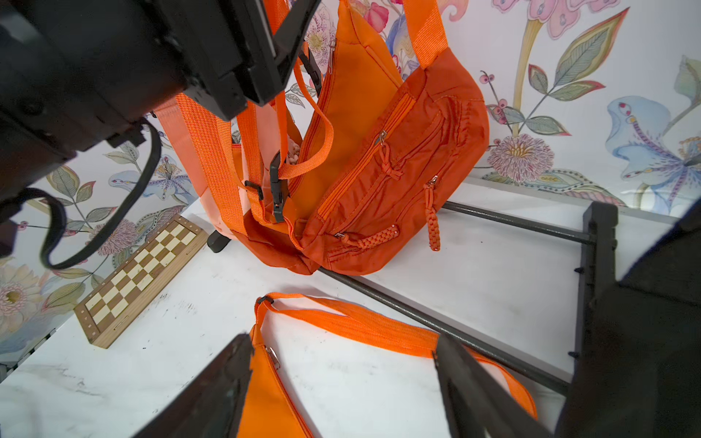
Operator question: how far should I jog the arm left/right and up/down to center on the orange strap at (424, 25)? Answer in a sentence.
Relative to where the gripper currently aims, the orange strap at (424, 25) lies 69 millimeters right and 127 millimeters up.

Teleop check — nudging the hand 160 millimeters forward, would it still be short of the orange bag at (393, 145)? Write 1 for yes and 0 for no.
1

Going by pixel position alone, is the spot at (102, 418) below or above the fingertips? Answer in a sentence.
The spot at (102, 418) appears below the fingertips in the image.

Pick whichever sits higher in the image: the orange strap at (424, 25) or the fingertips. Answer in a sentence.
The orange strap at (424, 25) is higher in the image.

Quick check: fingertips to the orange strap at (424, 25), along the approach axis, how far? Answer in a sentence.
The forward offset of the orange strap at (424, 25) from the gripper's fingertips along the gripper's pointing direction is 193 millimeters.

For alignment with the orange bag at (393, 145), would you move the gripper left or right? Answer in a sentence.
To bring the tool in line with the orange bag at (393, 145), nudge it right.

